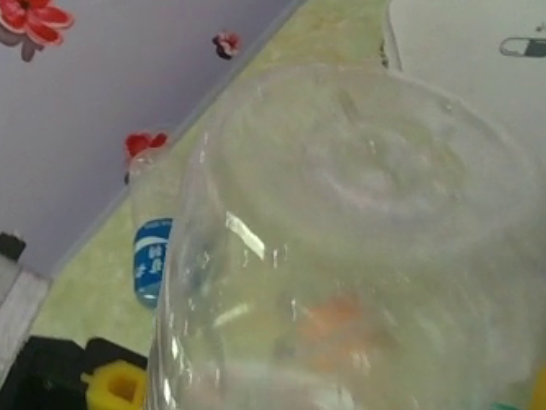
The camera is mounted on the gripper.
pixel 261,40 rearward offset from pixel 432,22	275 millimetres.
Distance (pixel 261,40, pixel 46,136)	300 millimetres.
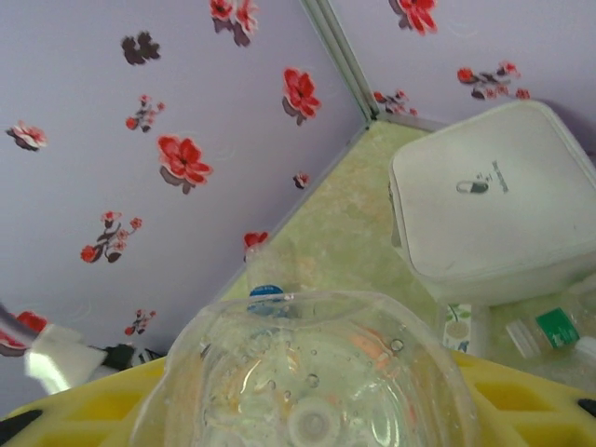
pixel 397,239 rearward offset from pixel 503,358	94 millimetres.
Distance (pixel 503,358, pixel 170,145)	597 millimetres.
